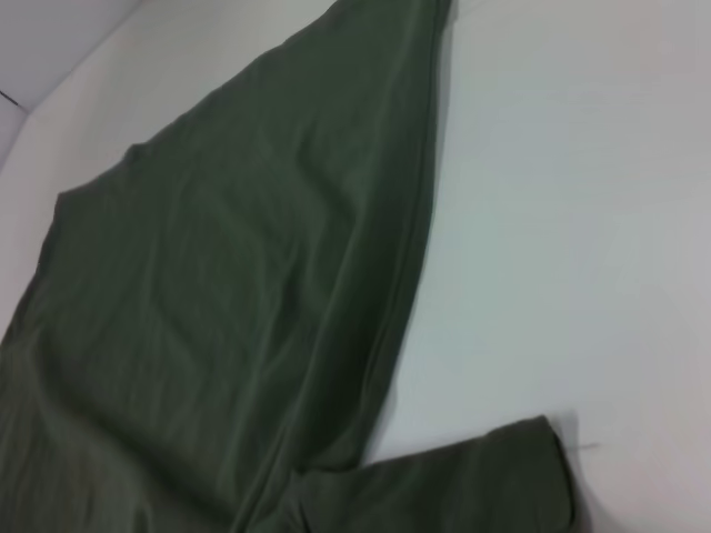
Seen from the camera, of the point at (362, 381) and the point at (240, 18) the further one is the point at (240, 18).
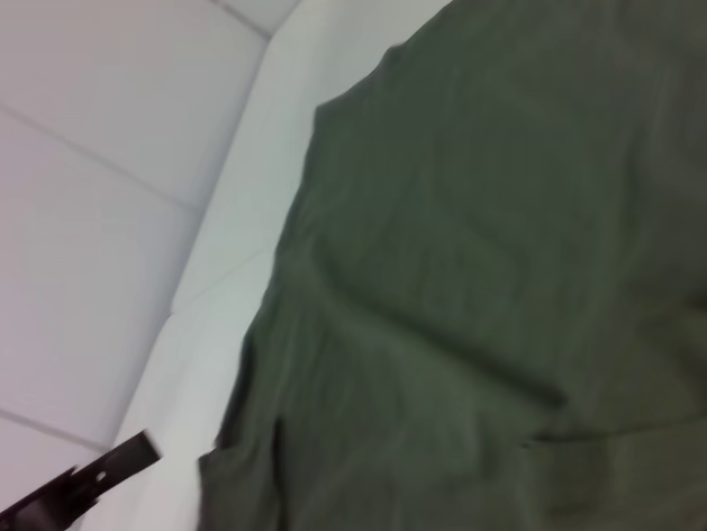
Seen from the camera, of the point at (447, 196) and the point at (109, 277) the further one is the point at (109, 277).
